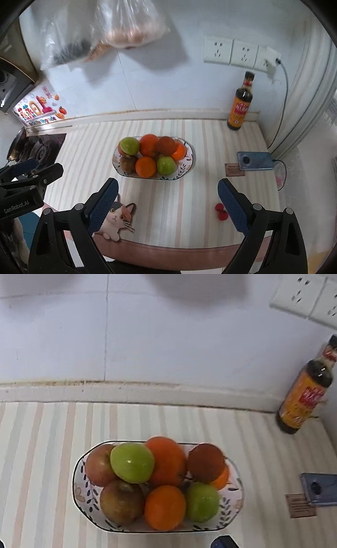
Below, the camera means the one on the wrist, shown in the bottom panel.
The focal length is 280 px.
Input: Guess how far the patterned oval bowl at (235, 510) is from the lens. I need it in centimetres. Leave out the unit.
Output: 42.3
Input: What depth does the camera see pixel (71, 299) at (centimetres)? Leave out the unit.
Output: 38.8
Input: Please report the distance between the lens and pixel (167, 365). I need it in centimetres. Leave out the unit.
Output: 52.1
Input: For this image, determine the depth of pixel (265, 511). I need it in centimetres. Leave out the unit.
Output: 46.3
Input: how far away is pixel (335, 368) from the patterned oval bowl at (235, 510)
I need it in centimetres. Leave out the unit.
Output: 41.2
Input: Camera distance of pixel (335, 368) (centimetres)? Leave out the unit.
Output: 56.7
Input: Is the separation between pixel (288, 333) and the camera under 100 cm?
Output: yes
